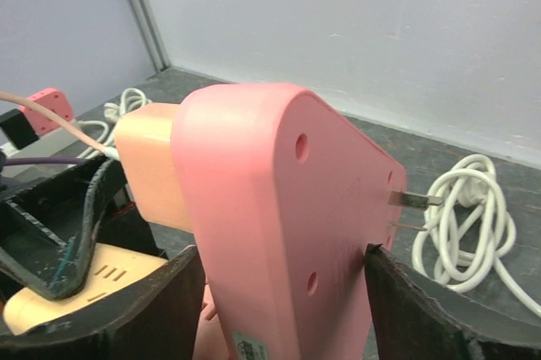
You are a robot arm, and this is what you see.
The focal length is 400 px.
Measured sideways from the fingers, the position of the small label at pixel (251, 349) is 9mm left.
